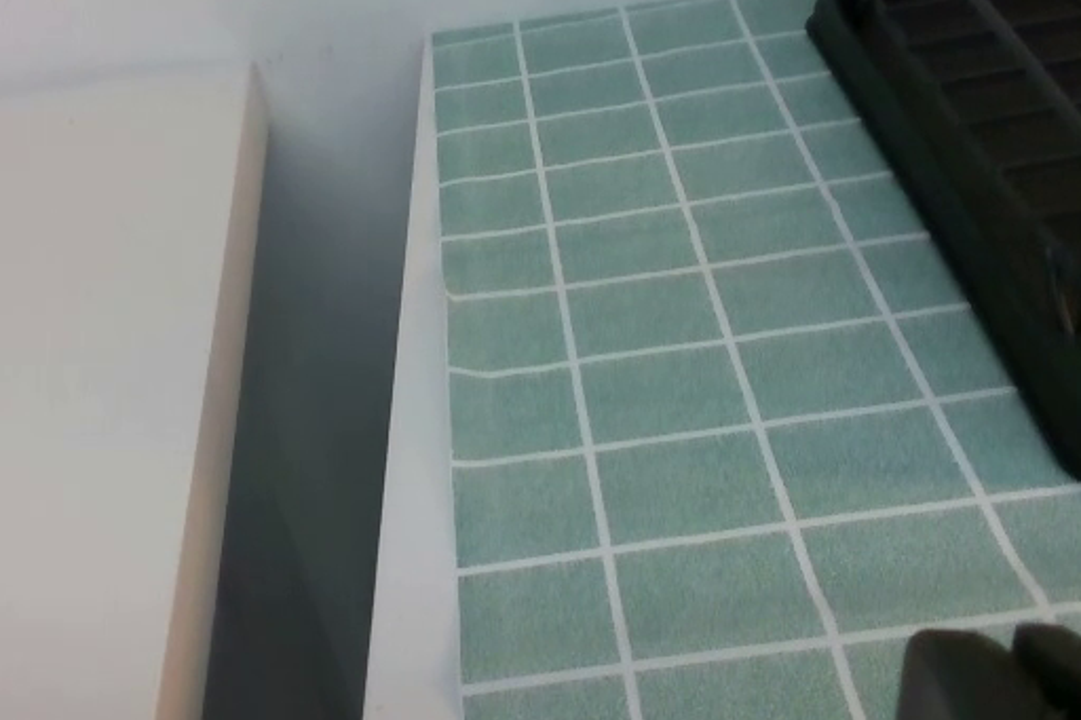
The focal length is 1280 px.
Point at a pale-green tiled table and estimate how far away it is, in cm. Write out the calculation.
Location: (670, 490)
Edge pixels: (453, 454), (1031, 426)
Span in pixels = √((1031 − 453)² + (454 − 426)²) = 579 px
Real span ≈ 17.3 cm
Distance from the camera = focal length × real span / span in pixels = 1280 × 17.3 / 579 = 38.2 cm
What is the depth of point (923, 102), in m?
0.477
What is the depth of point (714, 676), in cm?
32.6
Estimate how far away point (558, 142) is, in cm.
55.6
